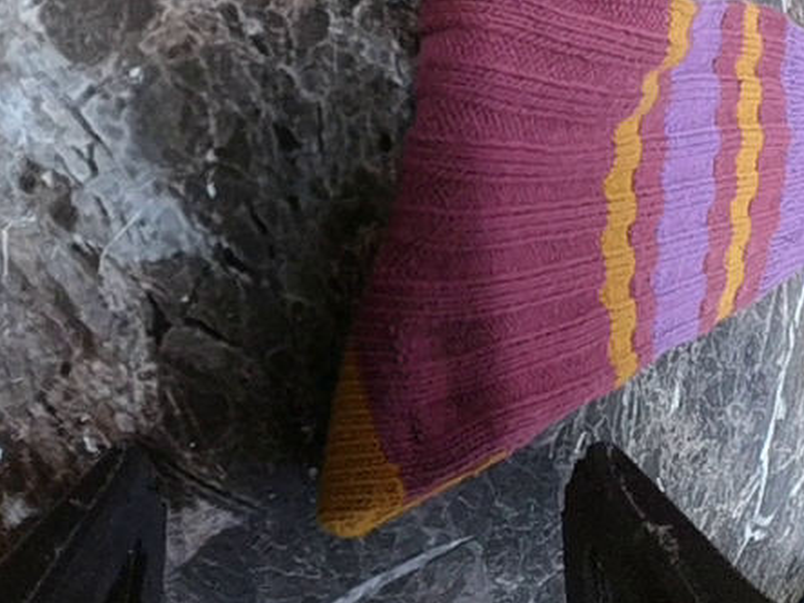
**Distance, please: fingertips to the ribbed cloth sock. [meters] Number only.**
0.076

